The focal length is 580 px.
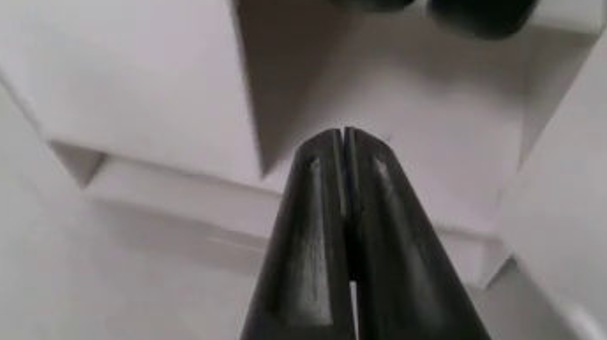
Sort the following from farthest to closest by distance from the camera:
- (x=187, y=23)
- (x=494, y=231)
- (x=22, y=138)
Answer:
(x=22, y=138), (x=494, y=231), (x=187, y=23)

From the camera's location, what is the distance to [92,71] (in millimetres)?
568

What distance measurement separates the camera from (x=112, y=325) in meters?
0.78

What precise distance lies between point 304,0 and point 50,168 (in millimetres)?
469

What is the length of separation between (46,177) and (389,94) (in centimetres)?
53.9

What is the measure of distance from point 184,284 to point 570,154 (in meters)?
0.53

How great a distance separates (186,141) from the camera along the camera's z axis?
64.3 cm

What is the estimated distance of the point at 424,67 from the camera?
754 mm

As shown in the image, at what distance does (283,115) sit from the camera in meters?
0.72

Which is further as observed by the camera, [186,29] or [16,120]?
[16,120]

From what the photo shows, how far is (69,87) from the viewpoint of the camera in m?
0.60

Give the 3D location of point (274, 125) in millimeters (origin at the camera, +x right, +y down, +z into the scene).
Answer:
(-36, -54, 712)

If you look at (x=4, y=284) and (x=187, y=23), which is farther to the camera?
(x=4, y=284)

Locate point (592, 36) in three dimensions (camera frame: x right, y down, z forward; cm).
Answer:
(25.4, -11.8, 50.7)

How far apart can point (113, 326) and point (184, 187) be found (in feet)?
0.69

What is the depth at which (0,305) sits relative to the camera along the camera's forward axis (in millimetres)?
798

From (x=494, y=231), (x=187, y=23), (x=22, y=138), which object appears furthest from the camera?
(x=22, y=138)

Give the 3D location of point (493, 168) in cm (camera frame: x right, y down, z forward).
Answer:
(22.4, -0.2, 68.3)

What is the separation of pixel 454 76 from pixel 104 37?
0.44 metres

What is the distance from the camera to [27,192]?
34.58 inches

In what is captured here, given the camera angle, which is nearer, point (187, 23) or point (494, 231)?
point (187, 23)

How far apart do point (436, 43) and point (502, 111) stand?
0.423 feet

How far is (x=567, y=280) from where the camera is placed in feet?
1.83
